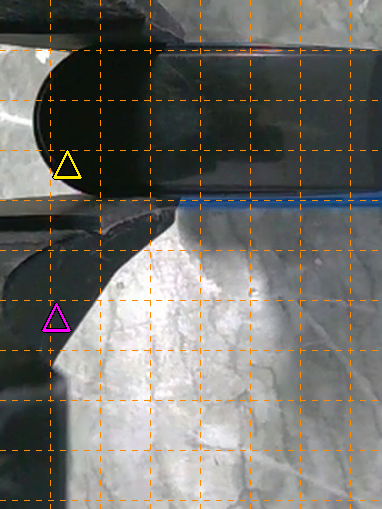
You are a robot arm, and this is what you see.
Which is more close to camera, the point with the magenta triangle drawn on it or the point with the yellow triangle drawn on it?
Closer: the point with the magenta triangle drawn on it
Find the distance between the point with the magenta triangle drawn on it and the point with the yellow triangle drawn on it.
Looks like 0.054 m.
